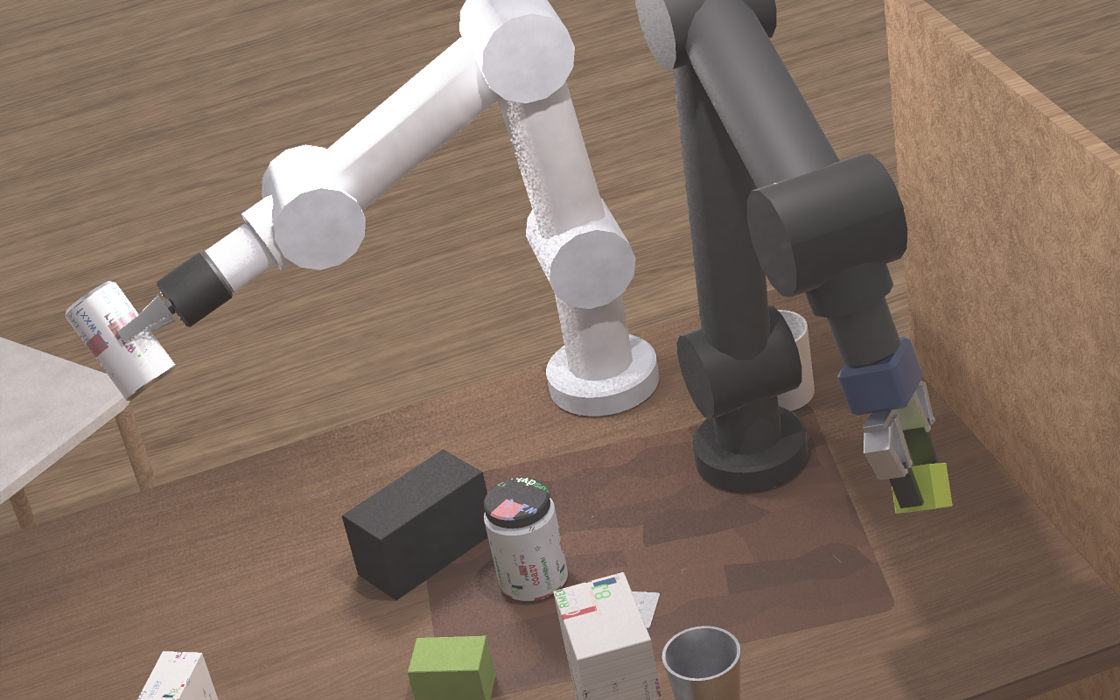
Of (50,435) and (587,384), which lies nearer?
(587,384)

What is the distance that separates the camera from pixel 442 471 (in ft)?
7.373

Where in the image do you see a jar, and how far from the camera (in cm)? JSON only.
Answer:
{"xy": [525, 539], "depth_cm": 212.3}

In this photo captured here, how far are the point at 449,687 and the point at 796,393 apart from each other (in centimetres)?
57.8

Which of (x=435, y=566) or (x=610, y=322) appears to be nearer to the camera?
(x=435, y=566)

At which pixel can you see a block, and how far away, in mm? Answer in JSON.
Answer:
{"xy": [451, 668], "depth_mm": 2028}

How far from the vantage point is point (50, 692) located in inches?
85.81

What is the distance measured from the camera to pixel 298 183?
2267 mm

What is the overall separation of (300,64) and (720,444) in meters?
2.949

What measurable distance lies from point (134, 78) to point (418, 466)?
3.075 m

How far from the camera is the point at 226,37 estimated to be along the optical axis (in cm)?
520.8

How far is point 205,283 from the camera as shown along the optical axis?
2268 mm

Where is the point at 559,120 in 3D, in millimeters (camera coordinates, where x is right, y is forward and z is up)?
(0, 2240, 249)

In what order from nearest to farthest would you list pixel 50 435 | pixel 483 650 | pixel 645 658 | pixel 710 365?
pixel 645 658
pixel 483 650
pixel 710 365
pixel 50 435

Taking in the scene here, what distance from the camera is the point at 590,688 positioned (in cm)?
186.4

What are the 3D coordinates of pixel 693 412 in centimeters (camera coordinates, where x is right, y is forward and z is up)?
(15.6, 240.8, -7.3)

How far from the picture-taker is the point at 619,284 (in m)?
2.347

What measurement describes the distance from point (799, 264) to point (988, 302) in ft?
2.536

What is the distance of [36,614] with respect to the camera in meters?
2.292
